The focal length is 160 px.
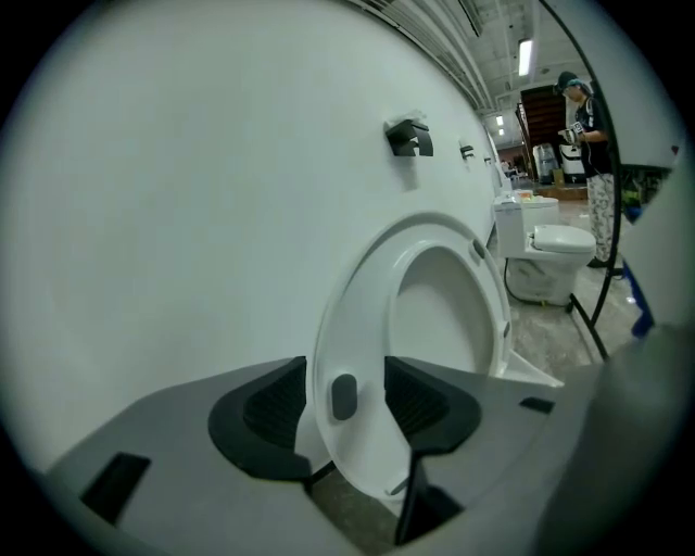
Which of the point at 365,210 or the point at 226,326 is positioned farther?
the point at 365,210

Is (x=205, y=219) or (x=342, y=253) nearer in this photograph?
(x=205, y=219)

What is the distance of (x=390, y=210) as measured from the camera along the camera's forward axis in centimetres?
50.6

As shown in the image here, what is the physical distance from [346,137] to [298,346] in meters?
0.588

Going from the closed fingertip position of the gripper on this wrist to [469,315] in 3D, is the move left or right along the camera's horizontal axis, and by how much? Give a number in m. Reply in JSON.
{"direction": "right", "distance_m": 0.149}

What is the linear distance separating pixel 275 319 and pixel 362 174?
453 mm

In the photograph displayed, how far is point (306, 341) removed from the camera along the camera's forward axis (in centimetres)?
36.7

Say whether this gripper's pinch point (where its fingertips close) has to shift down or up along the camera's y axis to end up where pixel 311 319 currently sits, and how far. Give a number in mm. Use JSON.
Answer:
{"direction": "down", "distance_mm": 45}

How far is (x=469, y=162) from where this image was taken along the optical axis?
108.5cm

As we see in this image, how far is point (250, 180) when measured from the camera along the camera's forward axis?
0.277m

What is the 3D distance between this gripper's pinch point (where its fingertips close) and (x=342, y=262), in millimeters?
319

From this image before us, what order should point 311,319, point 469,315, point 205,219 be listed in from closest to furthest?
point 469,315
point 205,219
point 311,319

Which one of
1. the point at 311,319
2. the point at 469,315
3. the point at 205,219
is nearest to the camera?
the point at 469,315

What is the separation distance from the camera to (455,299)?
172 mm

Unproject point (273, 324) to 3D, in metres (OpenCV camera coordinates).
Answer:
(-0.161, 0.099, 0.325)

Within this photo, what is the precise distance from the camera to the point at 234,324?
11.08 inches

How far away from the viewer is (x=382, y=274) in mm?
129

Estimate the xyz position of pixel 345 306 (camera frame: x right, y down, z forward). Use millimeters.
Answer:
(-2, 21, 118)

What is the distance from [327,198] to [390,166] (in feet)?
0.992

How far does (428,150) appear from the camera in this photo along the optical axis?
485mm

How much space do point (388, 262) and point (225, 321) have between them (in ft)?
1.059

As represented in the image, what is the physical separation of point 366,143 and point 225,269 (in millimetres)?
532

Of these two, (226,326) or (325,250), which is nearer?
(226,326)

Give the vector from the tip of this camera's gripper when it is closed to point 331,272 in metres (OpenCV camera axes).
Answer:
(-0.049, -0.067, 0.288)

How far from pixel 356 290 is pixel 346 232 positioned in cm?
32.0

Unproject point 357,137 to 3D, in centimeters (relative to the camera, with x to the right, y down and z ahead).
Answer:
(2.9, -43.7, 41.7)

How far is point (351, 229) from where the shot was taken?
0.424m
